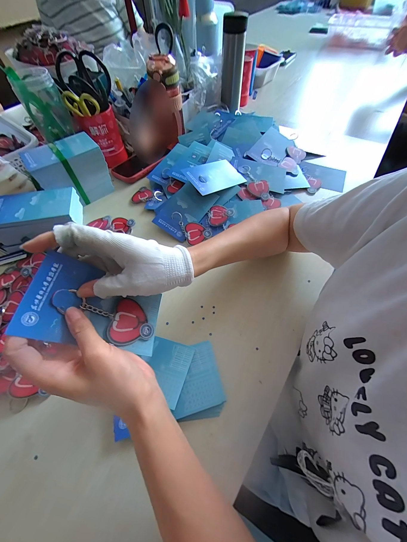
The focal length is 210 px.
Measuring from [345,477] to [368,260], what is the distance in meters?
0.218

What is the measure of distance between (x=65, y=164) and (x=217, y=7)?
1.681 m

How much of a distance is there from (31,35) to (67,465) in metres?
1.027

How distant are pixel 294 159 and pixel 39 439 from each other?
726 mm

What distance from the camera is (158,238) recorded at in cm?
42.9

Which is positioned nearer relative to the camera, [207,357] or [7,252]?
[207,357]

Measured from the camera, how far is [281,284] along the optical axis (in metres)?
0.376

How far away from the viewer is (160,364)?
0.963 ft

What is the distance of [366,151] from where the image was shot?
69.7 cm

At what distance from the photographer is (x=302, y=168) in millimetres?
542

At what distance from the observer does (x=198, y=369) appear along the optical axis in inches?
11.46

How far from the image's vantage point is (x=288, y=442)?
0.321m

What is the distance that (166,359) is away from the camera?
0.297 meters

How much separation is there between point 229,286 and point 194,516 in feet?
0.874

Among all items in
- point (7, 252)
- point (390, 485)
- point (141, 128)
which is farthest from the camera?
point (141, 128)

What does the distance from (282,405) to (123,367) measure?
0.288 meters

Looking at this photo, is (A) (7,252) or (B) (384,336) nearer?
(B) (384,336)

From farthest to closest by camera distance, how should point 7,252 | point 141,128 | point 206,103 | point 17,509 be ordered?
point 206,103
point 141,128
point 7,252
point 17,509

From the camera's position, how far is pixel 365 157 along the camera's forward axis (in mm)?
717

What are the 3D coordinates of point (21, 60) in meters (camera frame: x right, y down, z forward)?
(-0.534, -0.618, 0.615)

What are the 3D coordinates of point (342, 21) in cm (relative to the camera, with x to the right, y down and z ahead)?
(96.1, -173.2, 145.4)

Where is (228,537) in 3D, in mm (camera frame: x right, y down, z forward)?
(22, 241, 190)

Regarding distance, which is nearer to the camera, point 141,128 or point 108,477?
point 108,477
